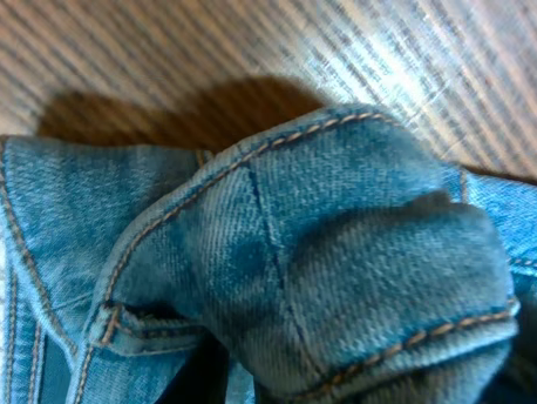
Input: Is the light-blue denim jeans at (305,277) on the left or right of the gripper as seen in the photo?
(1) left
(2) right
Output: 2
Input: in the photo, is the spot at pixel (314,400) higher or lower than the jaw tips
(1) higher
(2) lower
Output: 2
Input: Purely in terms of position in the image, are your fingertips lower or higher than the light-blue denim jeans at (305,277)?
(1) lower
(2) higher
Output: 1
